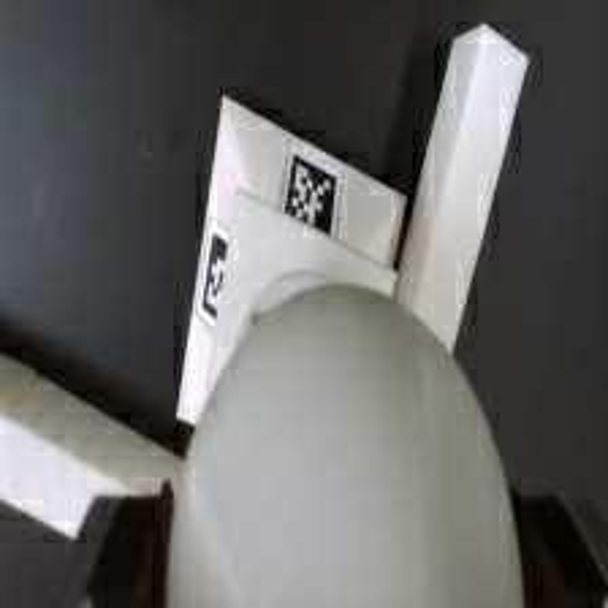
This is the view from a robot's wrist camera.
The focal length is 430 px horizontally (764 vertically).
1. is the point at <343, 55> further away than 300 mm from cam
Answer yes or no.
no
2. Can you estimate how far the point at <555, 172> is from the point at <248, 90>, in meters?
It's about 0.148 m.
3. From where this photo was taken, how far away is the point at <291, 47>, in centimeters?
Estimated at 19.2 cm.
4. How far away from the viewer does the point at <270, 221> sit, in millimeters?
Around 150 mm.
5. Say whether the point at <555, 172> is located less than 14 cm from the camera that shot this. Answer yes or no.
no
